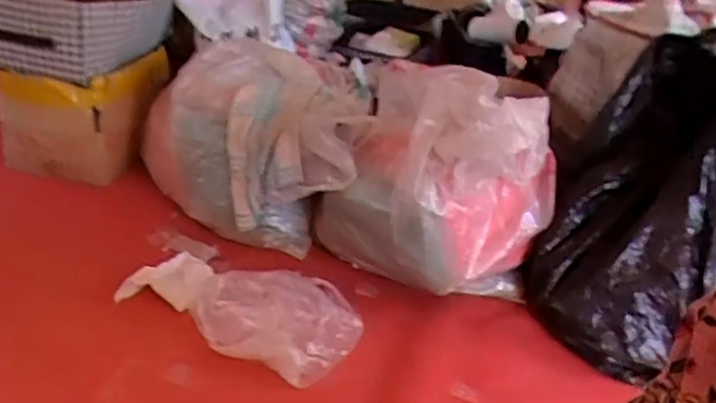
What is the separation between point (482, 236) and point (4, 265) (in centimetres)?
98.1

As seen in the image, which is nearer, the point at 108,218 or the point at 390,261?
the point at 390,261

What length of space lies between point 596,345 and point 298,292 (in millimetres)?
542

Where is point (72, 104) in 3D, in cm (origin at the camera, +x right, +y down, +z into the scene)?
(-64.2, -21.7, 149.8)

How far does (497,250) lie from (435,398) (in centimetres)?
31.9

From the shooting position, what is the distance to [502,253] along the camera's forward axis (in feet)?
4.158

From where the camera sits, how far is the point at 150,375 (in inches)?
40.64

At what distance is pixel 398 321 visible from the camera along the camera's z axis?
1224mm

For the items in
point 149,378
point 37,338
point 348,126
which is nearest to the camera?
point 149,378

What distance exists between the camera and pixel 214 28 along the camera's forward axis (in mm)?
1556

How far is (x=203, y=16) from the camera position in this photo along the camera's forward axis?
61.38 inches

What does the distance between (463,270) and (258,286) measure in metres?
0.389

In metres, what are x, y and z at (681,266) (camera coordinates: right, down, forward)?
(0.570, 0.115, 1.173)

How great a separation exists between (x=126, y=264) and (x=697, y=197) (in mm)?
1125

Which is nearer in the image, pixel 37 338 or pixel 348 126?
pixel 37 338

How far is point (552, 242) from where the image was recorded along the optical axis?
1353 mm

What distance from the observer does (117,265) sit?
1.381 metres

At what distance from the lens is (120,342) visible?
1160mm

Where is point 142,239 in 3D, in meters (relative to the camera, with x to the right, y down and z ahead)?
(-0.448, 0.078, 1.382)

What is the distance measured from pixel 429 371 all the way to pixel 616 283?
1.259ft

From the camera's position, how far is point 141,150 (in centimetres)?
139.7

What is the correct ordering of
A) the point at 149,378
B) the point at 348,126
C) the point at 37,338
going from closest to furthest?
the point at 149,378 → the point at 37,338 → the point at 348,126

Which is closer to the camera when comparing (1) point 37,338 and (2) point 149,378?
(2) point 149,378
